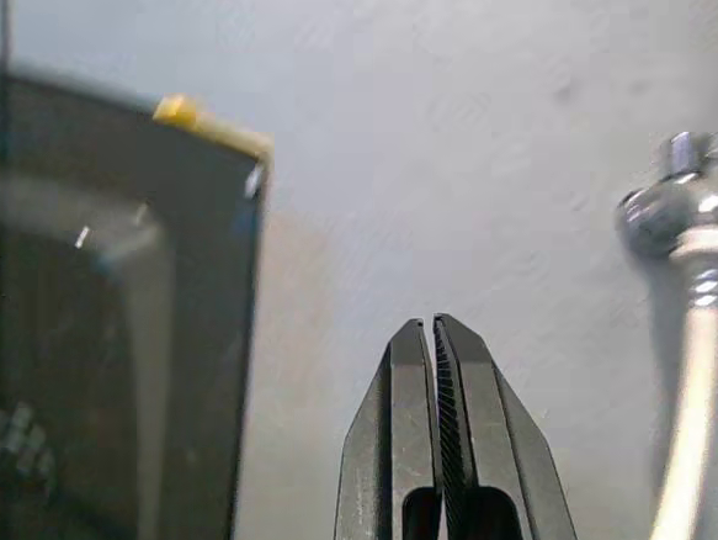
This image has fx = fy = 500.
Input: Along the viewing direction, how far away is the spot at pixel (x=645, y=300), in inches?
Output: About 10.0 in.
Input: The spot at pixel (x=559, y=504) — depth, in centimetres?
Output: About 6.8 cm.
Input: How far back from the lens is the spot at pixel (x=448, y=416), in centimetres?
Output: About 8.3 cm.
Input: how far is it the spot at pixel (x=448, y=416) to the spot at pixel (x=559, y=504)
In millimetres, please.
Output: About 21 mm.
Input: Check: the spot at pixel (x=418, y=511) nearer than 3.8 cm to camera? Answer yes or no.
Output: No.
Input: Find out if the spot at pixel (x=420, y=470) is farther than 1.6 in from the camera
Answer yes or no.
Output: Yes.
